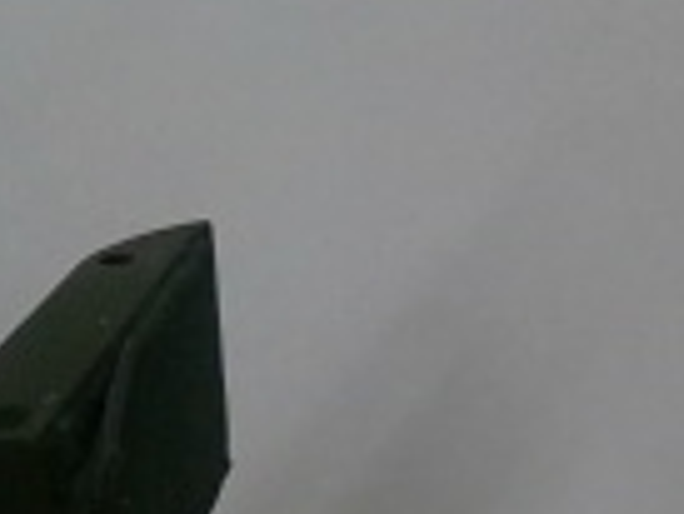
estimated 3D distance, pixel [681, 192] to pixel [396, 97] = 0.053m.
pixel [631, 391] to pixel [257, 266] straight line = 0.062m.
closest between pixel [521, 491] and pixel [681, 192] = Pixel [521, 491].
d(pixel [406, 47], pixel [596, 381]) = 0.070m.
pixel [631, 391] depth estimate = 0.167m.
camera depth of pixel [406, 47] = 0.197m.
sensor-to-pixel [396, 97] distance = 0.191m.
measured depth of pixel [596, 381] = 0.167m.
